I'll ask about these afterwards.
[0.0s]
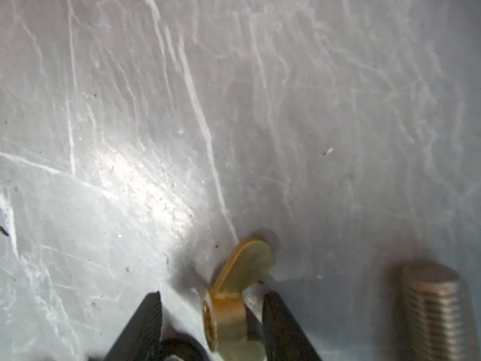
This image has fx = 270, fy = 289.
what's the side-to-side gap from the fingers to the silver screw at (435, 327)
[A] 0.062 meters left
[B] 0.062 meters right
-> [B] 0.062 meters right
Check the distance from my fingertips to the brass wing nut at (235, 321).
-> 0.012 meters
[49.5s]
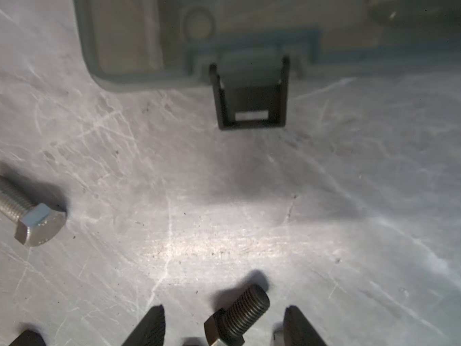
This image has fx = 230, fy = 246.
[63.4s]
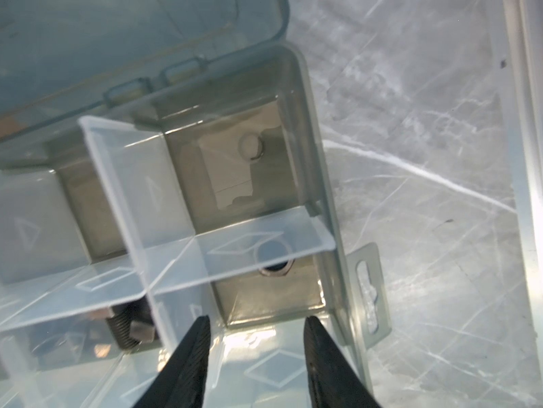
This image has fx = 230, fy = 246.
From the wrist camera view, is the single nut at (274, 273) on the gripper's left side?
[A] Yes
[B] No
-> [B] No
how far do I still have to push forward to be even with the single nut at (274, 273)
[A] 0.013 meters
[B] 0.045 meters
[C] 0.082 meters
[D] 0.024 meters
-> [B] 0.045 meters
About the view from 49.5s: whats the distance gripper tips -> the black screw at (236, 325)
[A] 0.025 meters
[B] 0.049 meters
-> [B] 0.049 meters
